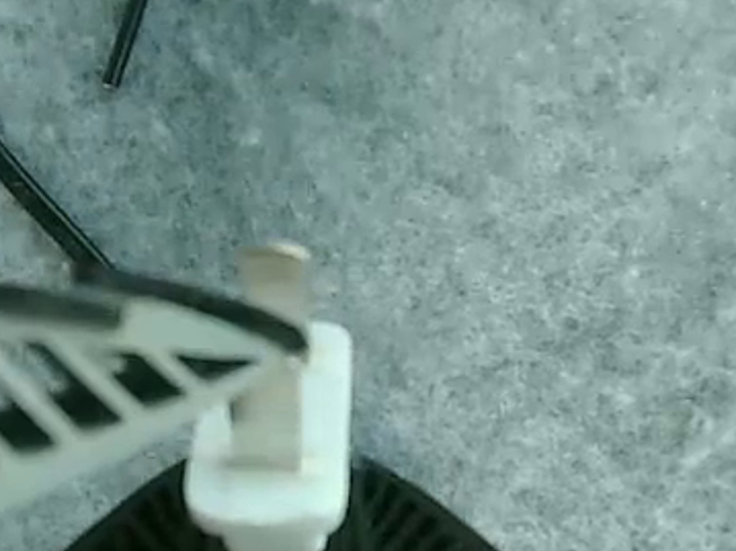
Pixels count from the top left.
real distance the surface at column 669, row 490 to the white two-prong plug @ column 273, row 429:
13.0 centimetres
measured depth of the surface at column 136, row 56:
19.2 centimetres
closer one (the white two-prong plug @ column 273, row 429, the surface at column 550, row 517):
the white two-prong plug @ column 273, row 429
